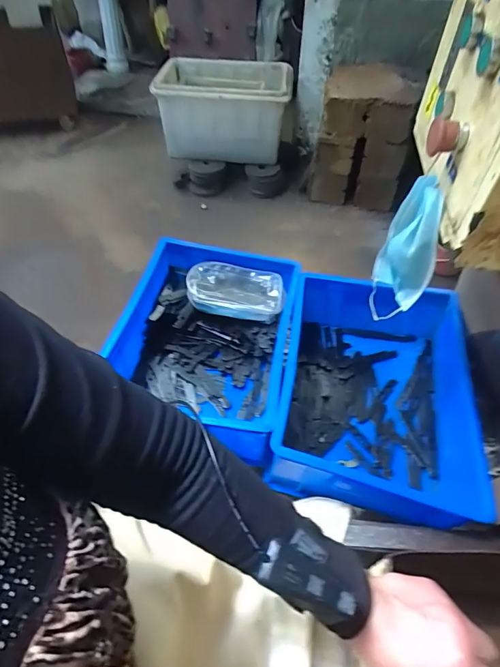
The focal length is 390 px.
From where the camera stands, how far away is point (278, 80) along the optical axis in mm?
2079

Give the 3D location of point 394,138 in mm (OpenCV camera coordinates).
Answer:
(702, -948, 1923)

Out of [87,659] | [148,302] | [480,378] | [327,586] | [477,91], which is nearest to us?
[87,659]

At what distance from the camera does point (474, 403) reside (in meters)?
0.675

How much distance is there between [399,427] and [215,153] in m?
2.002

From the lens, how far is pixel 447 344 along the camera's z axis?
731mm

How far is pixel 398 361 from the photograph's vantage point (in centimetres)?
80.3

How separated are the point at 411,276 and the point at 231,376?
0.389 metres

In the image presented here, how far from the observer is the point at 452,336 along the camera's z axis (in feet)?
2.355

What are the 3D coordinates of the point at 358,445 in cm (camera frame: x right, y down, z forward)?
(19.2, 19.6, 69.6)

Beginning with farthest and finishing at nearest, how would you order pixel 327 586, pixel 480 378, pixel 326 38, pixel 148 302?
pixel 326 38, pixel 148 302, pixel 480 378, pixel 327 586

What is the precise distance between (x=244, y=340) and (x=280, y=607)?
17.85 inches

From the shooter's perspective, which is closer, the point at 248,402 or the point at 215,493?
the point at 215,493

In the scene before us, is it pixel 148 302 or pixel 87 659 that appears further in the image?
pixel 148 302

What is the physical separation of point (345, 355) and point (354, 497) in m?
0.321

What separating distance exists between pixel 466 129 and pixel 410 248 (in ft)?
0.438

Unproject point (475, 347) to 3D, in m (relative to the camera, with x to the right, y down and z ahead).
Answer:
(0.383, 0.024, 0.671)

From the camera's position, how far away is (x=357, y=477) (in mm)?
531

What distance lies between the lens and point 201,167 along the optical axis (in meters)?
2.136

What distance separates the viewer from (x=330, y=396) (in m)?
0.750

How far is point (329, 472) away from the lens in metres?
0.547

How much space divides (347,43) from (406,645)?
90.74 inches

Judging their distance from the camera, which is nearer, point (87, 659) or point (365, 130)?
point (87, 659)
